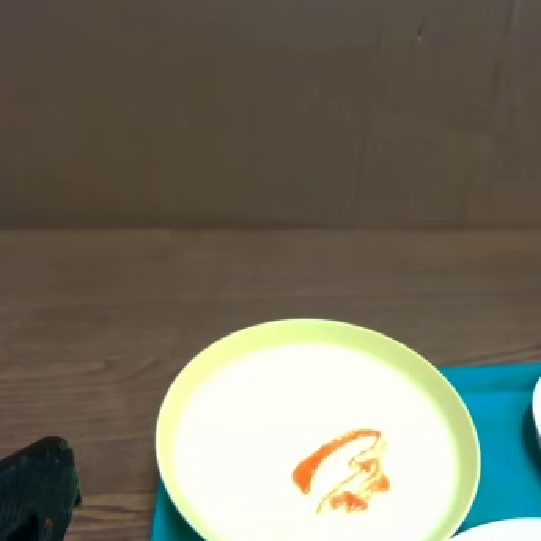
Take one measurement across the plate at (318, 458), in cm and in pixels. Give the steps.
Actual size ~ 18.3 cm
Edge pixels: (156, 441), (477, 441)
Size in pixels = 477 - 156 = 321 px
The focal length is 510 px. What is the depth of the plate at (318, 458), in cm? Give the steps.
Distance from the camera = focal length * actual size / size in pixels = 510 * 18.3 / 321 = 29.1 cm
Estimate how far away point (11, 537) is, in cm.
7.8
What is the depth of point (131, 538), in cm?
26.0
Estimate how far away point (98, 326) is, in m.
0.423
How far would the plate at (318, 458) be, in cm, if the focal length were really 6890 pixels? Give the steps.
Distance from the camera = focal length * actual size / size in pixels = 6890 * 18.3 / 321 = 392.8 cm
